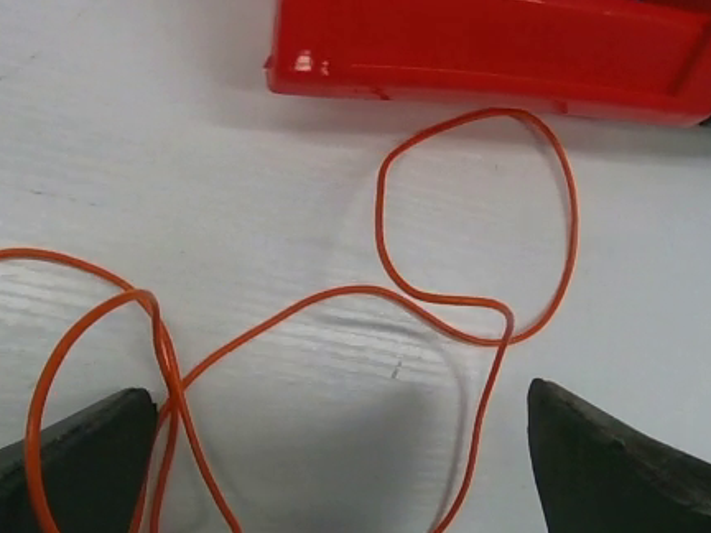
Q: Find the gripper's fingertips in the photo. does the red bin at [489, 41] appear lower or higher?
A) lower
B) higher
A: B
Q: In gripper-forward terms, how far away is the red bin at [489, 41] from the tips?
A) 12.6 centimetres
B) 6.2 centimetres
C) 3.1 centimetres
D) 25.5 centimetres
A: B
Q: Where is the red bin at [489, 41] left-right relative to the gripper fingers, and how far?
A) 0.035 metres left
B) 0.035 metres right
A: B
